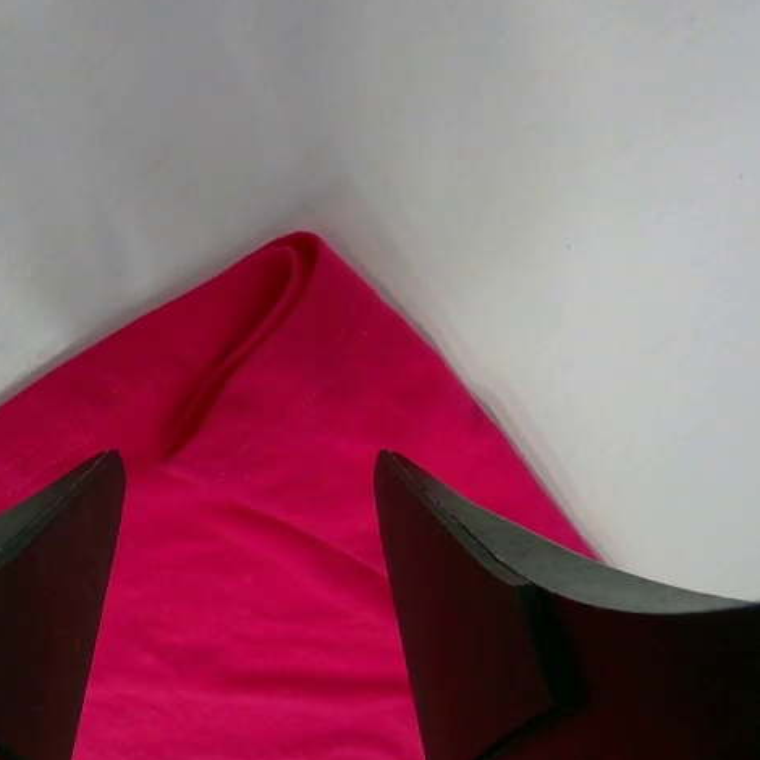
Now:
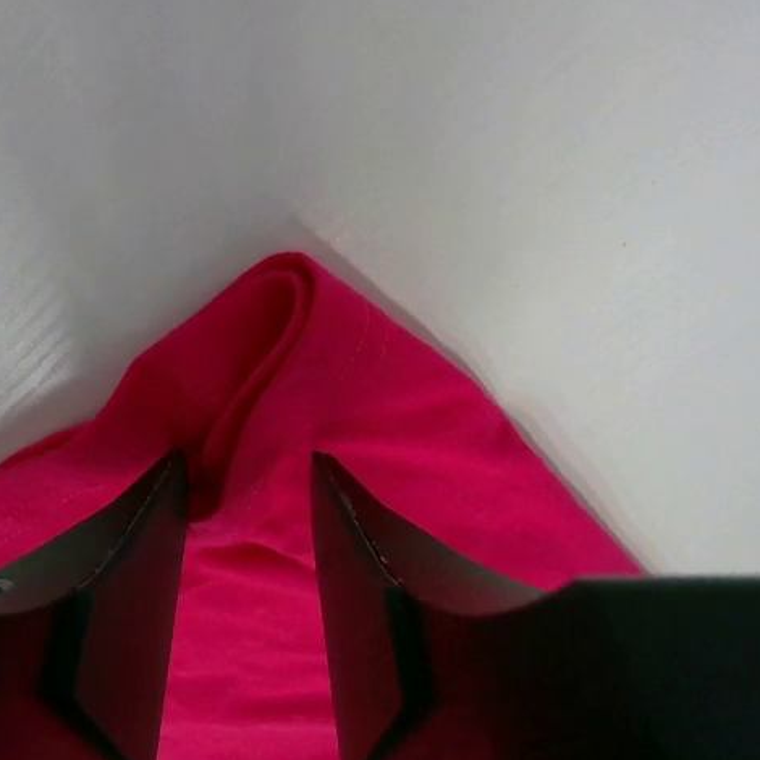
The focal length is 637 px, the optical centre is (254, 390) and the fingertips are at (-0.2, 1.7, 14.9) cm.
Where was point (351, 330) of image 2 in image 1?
[344, 306]
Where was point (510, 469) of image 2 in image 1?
[478, 447]
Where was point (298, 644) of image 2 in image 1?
[285, 613]
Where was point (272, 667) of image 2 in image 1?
[258, 636]
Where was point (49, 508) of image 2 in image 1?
[46, 463]
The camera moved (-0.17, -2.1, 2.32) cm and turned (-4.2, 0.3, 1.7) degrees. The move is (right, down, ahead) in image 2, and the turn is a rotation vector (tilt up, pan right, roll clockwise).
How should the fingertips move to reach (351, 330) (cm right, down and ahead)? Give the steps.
Same point in image 1: (344, 306)
Lens distortion: small
Without the rotation = (344, 306) rotated by (4.2, -0.3, -1.7) degrees = (338, 255)
Parallax in y = 255 - 330 = -75 px
Pixels from centre = 255 - 390 = -135 px
Depth = (focal length * move down - pixels from centre * move ahead) / parallax = (637 * (-2.1) - (-135) * 2.32) / (-75) = (-1337.7 - (-313.2)) / (-75) = -1024.5 / (-75) = 13.7 cm
Right of the camera = (x - centre x) * depth / focal length = (351 - 254) * 13.7 / 637 = 2.1 cm
Down from the camera = (y - centre y) * depth / focal length = (330 - 390) * 13.7 / 637 = -1.3 cm
Offset = (right, down, depth) - fingertips = (2.1, -1.3, 13.7) - (-0.2, 1.7, 14.9) = (2.3, -3.0, -1.2) cm
Between the fingers? no
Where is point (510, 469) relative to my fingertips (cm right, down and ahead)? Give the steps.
Same point in image 1: (478, 447)
Lens distortion: small
Without the rotation = (478, 447) rotated by (4.2, -0.3, -1.7) degrees = (474, 394)
Parallax in y = 394 - 469 = -75 px
Pixels from centre = 394 - 390 = 4 px
Depth = (focal length * move down - pixels from centre * move ahead) / parallax = (637 * (-2.1) - 4 * 2.32) / (-75) = (-1337.7 - 9.28) / (-75) = -1346.98 / (-75) = 18.0 cm
Right of the camera = (x - centre x) * depth / focal length = (510 - 254) * 18.0 / 637 = 7.2 cm
Down from the camera = (y - centre y) * depth / focal length = (469 - 390) * 18.0 / 637 = 2.2 cm
Offset = (right, down, depth) - fingertips = (7.2, 2.2, 18.0) - (-0.2, 1.7, 14.9) = (7.4, 0.5, 3.1) cm
Between the fingers? no
